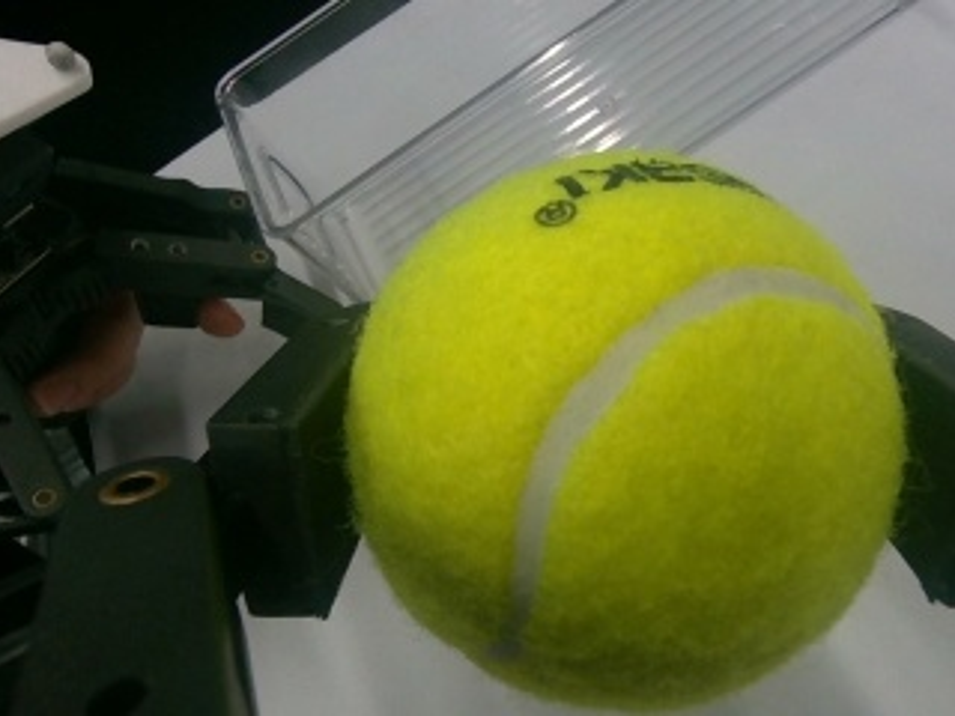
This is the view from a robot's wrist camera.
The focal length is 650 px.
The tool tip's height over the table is 0.09 m.
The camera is 0.19 m above the table.
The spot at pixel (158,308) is 0.06 m above the table.
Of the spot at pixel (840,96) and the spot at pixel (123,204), the spot at pixel (840,96) is lower.
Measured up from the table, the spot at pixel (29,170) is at 0.12 m.
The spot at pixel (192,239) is 0.08 m above the table.
